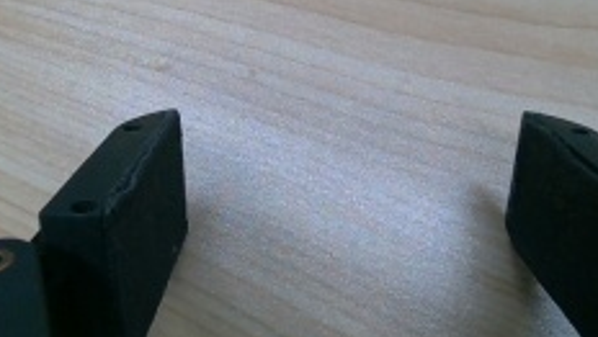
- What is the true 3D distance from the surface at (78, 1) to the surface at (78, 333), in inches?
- 3.5 inches
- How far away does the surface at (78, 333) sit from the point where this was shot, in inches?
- 2.7 inches
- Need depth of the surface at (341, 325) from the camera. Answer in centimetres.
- 9.9 centimetres
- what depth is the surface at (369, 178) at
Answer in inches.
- 4.4 inches
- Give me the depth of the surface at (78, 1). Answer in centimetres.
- 13.1 centimetres
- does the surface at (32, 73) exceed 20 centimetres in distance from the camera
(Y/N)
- N
